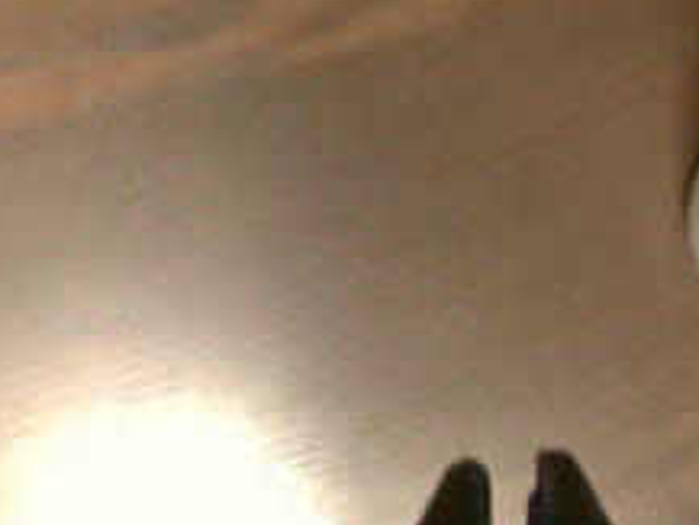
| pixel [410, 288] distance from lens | 33.3 cm |
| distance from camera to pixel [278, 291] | 33.2 cm |
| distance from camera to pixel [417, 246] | 33.0 cm |
